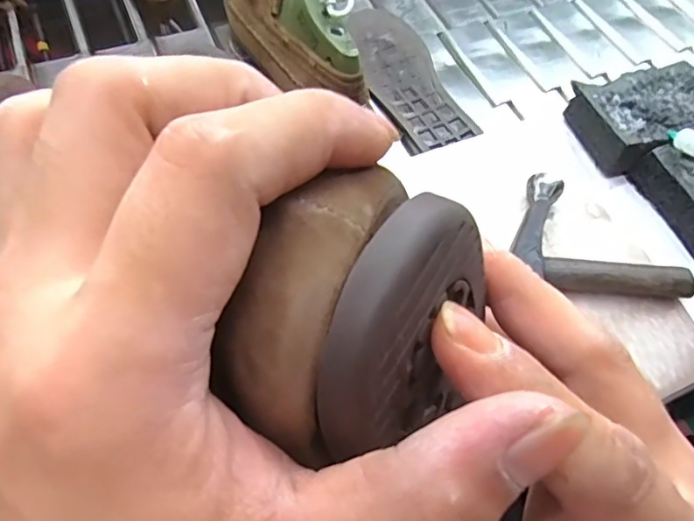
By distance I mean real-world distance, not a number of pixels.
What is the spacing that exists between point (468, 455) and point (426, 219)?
0.151 feet

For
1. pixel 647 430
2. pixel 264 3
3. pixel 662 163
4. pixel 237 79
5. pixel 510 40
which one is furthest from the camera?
pixel 510 40

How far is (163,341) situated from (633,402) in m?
0.124

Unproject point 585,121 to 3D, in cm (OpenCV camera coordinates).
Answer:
(20.0, -11.6, 46.2)

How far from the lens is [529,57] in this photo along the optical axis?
2.051 feet

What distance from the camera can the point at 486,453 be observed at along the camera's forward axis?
0.090 m

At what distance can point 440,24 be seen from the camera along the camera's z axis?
2.131ft

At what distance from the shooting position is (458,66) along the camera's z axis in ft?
2.001

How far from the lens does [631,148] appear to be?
43.4 cm

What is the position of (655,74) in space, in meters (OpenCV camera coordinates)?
(0.268, -0.161, 0.478)

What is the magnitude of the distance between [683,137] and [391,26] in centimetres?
33.5

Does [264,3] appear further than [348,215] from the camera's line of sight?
Yes

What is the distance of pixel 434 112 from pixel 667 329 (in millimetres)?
295

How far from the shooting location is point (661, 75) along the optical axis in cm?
48.1

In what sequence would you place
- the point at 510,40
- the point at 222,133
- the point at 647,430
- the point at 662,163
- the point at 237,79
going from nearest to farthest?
1. the point at 222,133
2. the point at 237,79
3. the point at 647,430
4. the point at 662,163
5. the point at 510,40

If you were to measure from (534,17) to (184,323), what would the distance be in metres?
0.702

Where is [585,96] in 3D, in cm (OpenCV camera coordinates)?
(19.9, -13.6, 46.0)

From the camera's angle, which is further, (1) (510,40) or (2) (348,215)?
(1) (510,40)

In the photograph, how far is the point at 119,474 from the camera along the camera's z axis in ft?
0.277

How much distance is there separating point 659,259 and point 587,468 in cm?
36.9

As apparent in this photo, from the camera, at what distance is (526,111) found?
1.877ft

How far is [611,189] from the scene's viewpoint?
0.452 meters

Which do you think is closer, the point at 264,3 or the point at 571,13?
the point at 264,3
